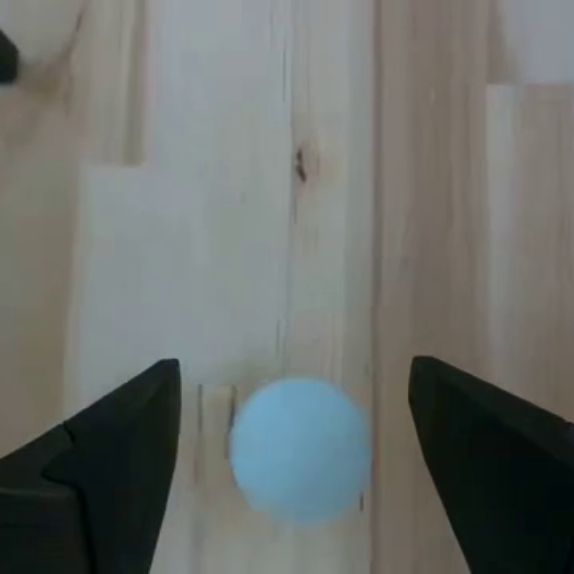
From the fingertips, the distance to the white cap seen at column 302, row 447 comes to 16 mm.
